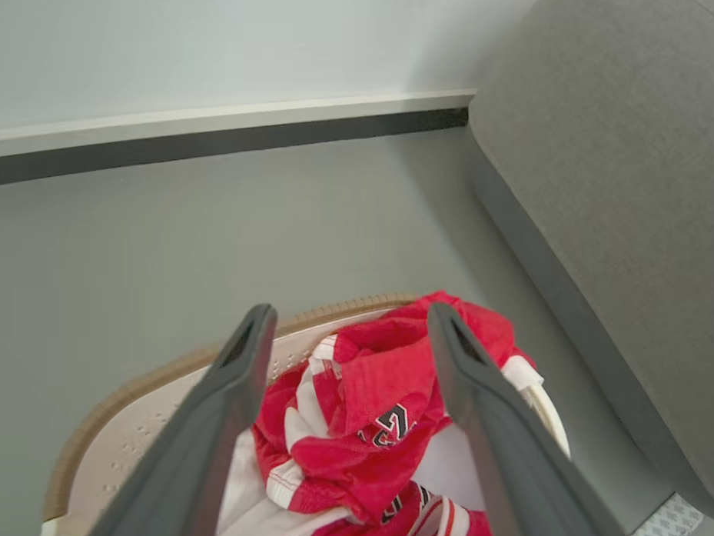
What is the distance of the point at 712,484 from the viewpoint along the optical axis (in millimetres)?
323

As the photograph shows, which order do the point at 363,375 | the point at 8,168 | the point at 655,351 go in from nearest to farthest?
the point at 363,375, the point at 655,351, the point at 8,168

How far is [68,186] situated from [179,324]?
233 mm

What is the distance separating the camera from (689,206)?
0.992 feet

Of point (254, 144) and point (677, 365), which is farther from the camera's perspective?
point (254, 144)

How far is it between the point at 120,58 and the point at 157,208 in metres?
0.162

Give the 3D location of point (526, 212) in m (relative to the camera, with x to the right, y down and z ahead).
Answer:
(0.199, -0.065, 0.447)

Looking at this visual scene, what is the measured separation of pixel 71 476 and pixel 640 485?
56.1 cm

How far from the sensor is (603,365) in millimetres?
413

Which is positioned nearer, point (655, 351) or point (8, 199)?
point (655, 351)

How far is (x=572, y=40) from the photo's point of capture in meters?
0.363

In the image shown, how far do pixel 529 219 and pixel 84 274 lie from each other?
506mm

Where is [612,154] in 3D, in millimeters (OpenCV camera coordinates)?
(233, -104, 347)

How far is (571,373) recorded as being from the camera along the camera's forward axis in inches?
18.79

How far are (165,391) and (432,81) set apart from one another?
55.5 centimetres

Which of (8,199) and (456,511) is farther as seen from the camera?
(8,199)

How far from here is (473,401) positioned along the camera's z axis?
0.076 meters

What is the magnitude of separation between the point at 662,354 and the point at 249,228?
1.495ft

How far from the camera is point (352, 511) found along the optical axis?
0.250 metres

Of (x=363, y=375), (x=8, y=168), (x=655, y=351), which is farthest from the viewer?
(x=8, y=168)

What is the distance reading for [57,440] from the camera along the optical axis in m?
0.304

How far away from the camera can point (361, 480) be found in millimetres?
256

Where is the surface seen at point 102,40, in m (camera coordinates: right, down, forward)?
(-0.244, -0.219, 0.347)
